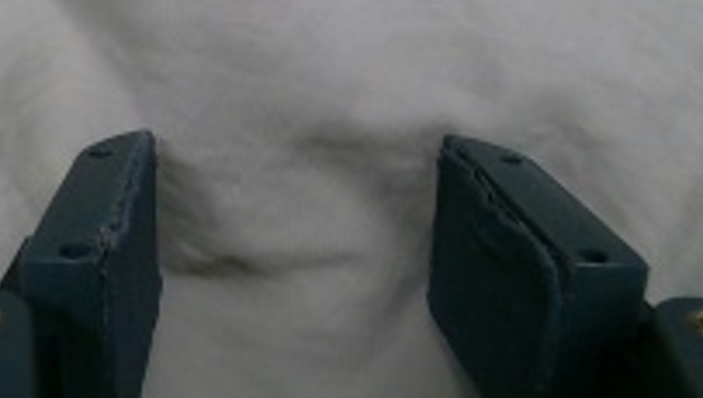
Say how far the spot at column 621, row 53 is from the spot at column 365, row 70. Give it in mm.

About 37 mm

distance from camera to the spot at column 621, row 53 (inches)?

About 4.5 in

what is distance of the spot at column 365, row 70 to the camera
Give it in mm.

About 106 mm

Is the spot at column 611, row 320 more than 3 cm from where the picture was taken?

Yes

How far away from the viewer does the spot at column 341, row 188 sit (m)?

About 0.101 m

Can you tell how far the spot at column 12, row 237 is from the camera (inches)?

About 3.7 in

